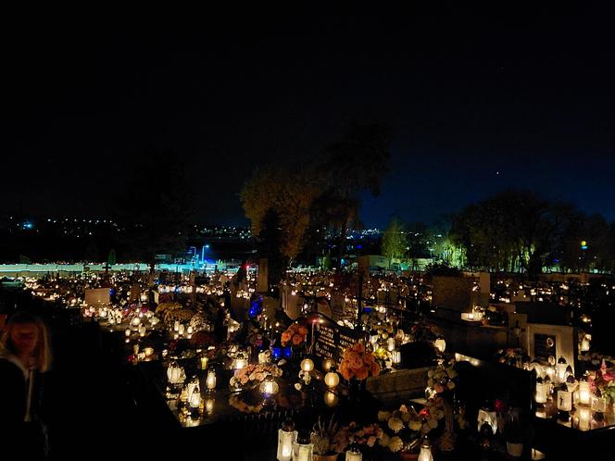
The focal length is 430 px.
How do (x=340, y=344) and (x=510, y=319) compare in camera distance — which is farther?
(x=510, y=319)

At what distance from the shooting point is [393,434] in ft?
18.7

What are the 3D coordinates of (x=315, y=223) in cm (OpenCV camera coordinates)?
(67, -59, 3603)

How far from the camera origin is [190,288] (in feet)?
73.6

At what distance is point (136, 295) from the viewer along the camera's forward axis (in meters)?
18.0

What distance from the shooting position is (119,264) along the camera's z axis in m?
35.6

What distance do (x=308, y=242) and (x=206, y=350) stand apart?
29.9 m

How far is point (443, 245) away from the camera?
66.6m

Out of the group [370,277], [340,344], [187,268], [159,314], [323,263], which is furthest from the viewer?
[323,263]

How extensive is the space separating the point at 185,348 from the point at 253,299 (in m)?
6.07

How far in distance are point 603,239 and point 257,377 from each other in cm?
6721

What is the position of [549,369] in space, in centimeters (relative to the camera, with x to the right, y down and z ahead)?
(441, 254, 773)

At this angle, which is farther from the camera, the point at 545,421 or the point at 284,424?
the point at 545,421

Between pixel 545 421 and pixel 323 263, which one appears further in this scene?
pixel 323 263

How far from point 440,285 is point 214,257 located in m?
62.0

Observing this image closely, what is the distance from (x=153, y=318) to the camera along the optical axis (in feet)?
45.9

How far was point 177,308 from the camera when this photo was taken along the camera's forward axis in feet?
45.3

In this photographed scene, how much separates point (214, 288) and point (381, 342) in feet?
45.9

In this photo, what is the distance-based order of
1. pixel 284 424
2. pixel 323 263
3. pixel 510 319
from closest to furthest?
pixel 284 424, pixel 510 319, pixel 323 263

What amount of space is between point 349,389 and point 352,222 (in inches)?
1087

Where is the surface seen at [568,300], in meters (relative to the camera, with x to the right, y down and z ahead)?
(13.05, 3.50, 21.28)

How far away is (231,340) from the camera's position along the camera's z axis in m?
10.7

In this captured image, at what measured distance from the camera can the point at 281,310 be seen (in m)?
14.5
